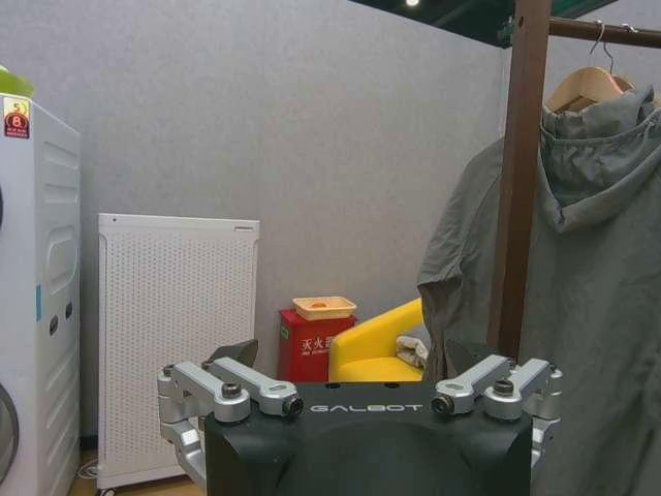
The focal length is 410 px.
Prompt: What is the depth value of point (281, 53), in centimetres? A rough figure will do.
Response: Somewhere near 198 centimetres.

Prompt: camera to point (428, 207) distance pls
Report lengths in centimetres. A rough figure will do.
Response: 244 centimetres from the camera.

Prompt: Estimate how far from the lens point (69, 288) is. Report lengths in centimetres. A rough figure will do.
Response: It's 143 centimetres away.

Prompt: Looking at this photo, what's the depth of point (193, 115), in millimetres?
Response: Close to 1840 millimetres.

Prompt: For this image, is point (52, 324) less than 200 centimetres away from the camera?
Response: Yes

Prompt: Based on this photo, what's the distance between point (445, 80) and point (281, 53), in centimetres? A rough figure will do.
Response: Roughly 101 centimetres in a straight line.

